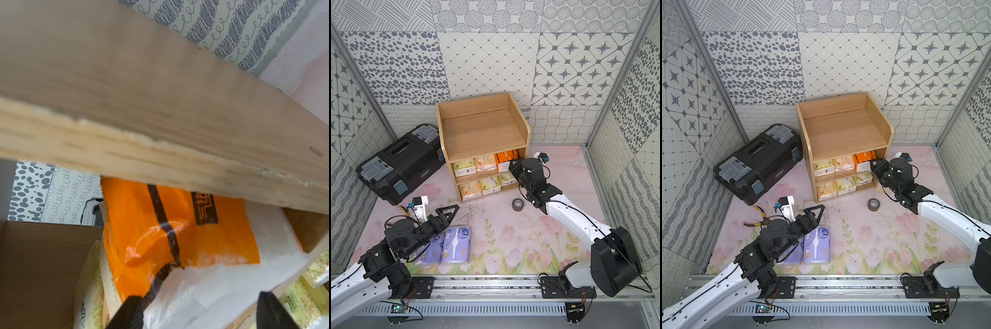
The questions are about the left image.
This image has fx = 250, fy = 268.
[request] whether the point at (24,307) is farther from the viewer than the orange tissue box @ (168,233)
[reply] yes
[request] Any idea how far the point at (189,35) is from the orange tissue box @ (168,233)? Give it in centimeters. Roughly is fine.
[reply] 36cm
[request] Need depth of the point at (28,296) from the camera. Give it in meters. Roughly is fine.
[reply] 0.32m
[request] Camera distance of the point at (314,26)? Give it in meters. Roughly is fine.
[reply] 0.33m
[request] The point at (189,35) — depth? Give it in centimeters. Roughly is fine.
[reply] 39cm
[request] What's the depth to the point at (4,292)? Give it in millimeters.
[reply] 315mm
